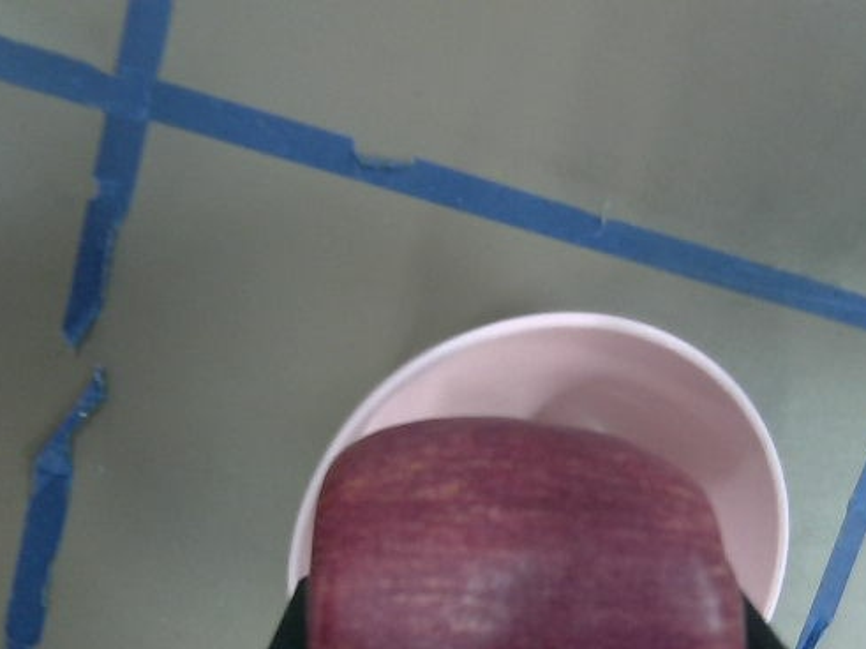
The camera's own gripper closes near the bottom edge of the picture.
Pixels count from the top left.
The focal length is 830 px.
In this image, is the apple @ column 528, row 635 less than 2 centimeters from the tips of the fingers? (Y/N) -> N
